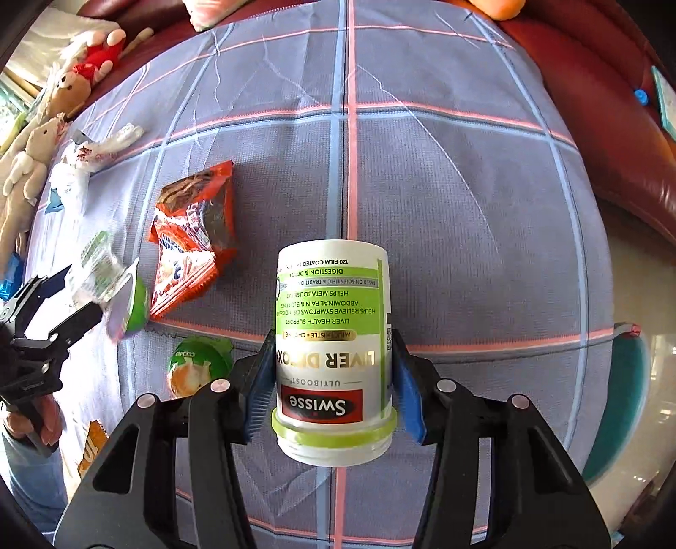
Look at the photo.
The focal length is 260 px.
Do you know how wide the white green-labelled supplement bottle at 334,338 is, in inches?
1.7 inches

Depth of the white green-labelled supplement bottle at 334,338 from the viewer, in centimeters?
8.7 centimeters

